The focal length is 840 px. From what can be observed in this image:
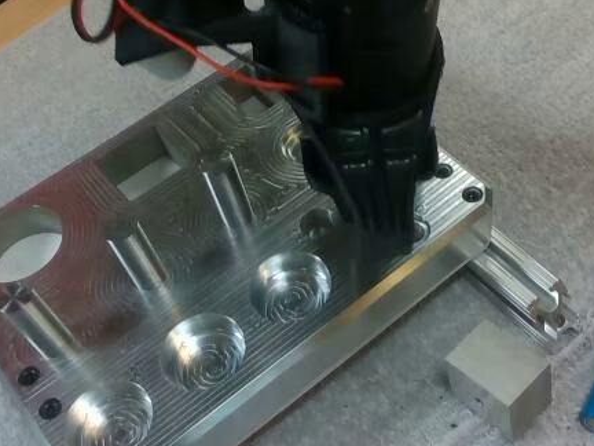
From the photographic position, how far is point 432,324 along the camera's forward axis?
1.460 feet

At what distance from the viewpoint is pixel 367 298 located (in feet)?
1.31

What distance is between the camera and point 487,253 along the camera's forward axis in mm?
443

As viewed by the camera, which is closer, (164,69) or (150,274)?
(164,69)

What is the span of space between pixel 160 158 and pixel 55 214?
7.1 centimetres

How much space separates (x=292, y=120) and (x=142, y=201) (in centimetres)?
9.4

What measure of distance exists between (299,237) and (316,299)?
37 mm

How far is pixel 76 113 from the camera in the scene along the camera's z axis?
1.939 ft

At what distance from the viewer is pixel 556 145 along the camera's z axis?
503 millimetres

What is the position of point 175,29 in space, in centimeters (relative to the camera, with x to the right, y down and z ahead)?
(-4.1, -6.5, 29.0)

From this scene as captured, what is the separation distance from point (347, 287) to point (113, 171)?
16.5 centimetres

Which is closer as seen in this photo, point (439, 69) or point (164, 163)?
point (439, 69)

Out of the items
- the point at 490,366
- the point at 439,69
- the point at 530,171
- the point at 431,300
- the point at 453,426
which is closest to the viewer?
the point at 439,69

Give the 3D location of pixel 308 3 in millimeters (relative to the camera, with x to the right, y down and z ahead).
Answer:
(4, -72, 282)

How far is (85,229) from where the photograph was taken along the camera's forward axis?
45.1cm

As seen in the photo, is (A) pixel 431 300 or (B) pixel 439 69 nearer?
(B) pixel 439 69

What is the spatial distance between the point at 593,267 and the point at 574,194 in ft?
0.17

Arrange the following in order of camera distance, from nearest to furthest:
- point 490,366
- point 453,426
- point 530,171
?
1. point 490,366
2. point 453,426
3. point 530,171

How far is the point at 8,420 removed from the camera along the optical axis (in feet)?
1.50

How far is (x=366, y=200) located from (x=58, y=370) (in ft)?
0.58

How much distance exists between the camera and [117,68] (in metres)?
0.61

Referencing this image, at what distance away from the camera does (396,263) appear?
0.41 meters

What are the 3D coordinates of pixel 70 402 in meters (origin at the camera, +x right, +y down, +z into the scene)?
(-0.104, 0.083, 0.389)
